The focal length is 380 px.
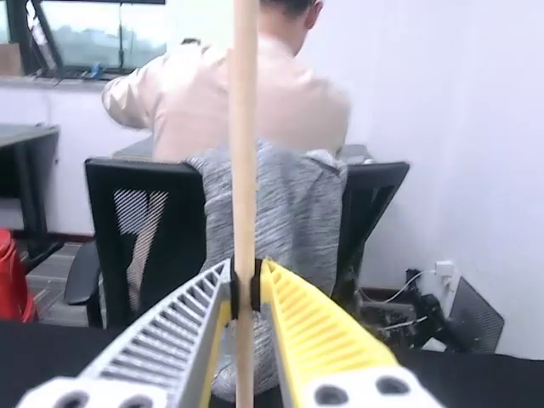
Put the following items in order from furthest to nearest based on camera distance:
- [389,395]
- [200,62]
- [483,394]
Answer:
[200,62] → [483,394] → [389,395]

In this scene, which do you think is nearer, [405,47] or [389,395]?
[389,395]

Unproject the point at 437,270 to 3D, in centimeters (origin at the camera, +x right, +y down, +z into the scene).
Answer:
(73.9, 29.6, 171.4)

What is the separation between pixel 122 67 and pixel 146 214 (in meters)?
1.997

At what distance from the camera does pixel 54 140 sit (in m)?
2.127

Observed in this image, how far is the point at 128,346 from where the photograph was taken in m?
0.089

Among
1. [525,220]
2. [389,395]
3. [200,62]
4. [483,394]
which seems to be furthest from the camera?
[525,220]

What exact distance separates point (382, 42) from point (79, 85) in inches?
61.47

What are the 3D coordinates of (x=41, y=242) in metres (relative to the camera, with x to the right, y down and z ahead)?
(-1.331, 0.223, 2.233)

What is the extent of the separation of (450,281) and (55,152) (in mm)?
2109

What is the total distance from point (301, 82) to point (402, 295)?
1.570 metres

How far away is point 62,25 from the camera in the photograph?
215.7 cm

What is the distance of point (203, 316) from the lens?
0.103 meters

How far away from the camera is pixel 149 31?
2.150 metres

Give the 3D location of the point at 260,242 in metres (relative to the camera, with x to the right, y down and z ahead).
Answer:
(-0.012, 0.042, 0.421)

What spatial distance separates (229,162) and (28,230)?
2.185 meters

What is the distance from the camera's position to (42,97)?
2078 mm

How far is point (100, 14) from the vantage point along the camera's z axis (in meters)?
2.133

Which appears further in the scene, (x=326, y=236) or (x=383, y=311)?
(x=383, y=311)

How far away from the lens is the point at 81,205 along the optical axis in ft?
7.314

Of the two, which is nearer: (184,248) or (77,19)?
(184,248)

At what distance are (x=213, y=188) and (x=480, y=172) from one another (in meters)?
1.221

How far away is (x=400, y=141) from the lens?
1.721m
